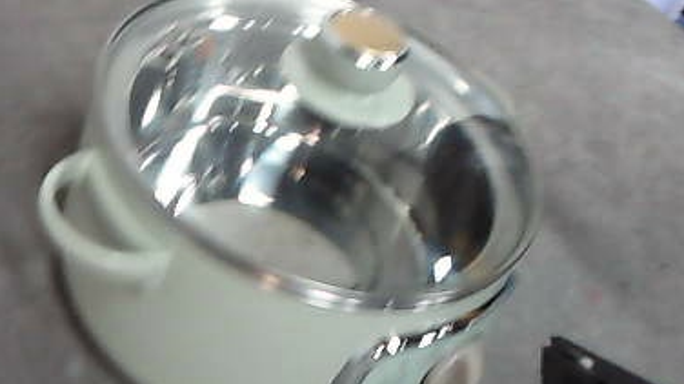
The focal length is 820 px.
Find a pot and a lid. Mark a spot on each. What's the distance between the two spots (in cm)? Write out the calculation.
Pot: pixel (273, 310), depth ≈ 35.5 cm
Lid: pixel (308, 148), depth ≈ 52.1 cm
Gap across the image ≈ 8.4 cm
Depth gap = 52.1 - 35.5 = 16.6 cm
Distance = sqrt(gap across the image^2 + depth gap^2) = sqrt(8.4^2 + 16.6^2) = 18.6 cm
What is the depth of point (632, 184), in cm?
71.8
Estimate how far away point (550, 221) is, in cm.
65.3
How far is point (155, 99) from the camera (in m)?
0.442
